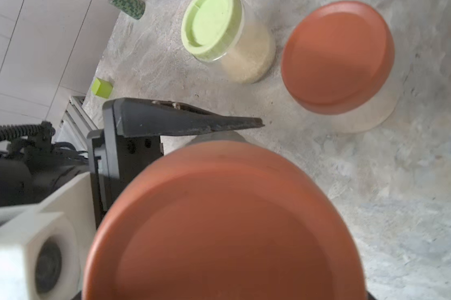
The left-right offset of the rust-red lid located at (224, 271) with respect to the end effector is 0.2 cm to the right.
Along the tool axis, the pale green lid located at (213, 13) sits beyond the tool tip by 28.8 cm.
The horizontal offset in the image from the tool tip to the green-lidded jar located at (226, 38) is 0.9 cm to the right.
For the fingers to line up with the pale green lid located at (213, 13), the hand should shift 0.6 cm to the left.
